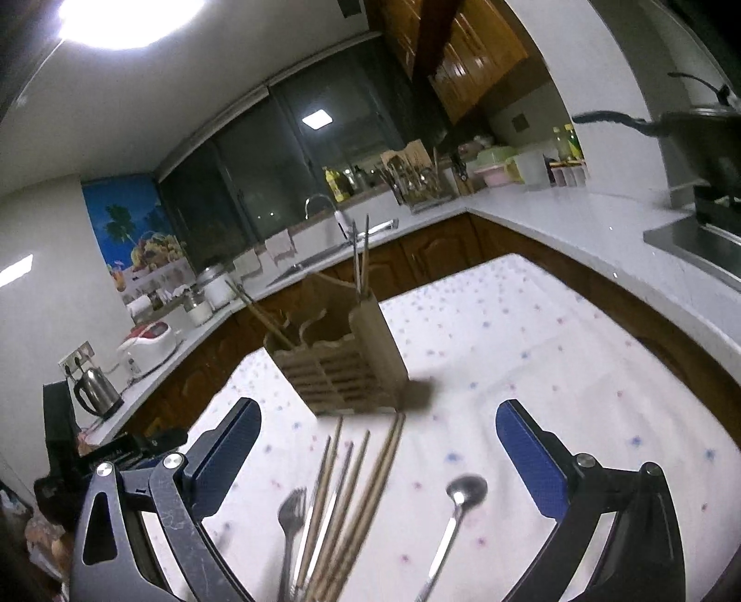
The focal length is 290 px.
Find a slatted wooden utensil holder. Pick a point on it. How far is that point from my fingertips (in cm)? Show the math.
Where the fingertips would meet: at (379, 396), depth ≈ 12.9 cm
Slatted wooden utensil holder: at (346, 364), depth ≈ 31.9 cm
Forward = object depth - fingertip depth = 31.9 - 12.9 = 19.0 cm
Right of the fingertips ≈ -3.6 cm
Down from the fingertips ≈ 1.6 cm
Distance = sqrt(forward^2 + right^2 + down^2) = sqrt(19.0^2 + (-3.6)^2 + 1.6^2) = 19.4 cm
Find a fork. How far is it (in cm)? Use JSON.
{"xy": [292, 513], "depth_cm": 24.5}
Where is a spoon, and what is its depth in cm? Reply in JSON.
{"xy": [467, 490], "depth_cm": 20.2}
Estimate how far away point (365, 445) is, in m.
0.304
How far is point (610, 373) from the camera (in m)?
0.215
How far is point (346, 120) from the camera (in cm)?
166.8
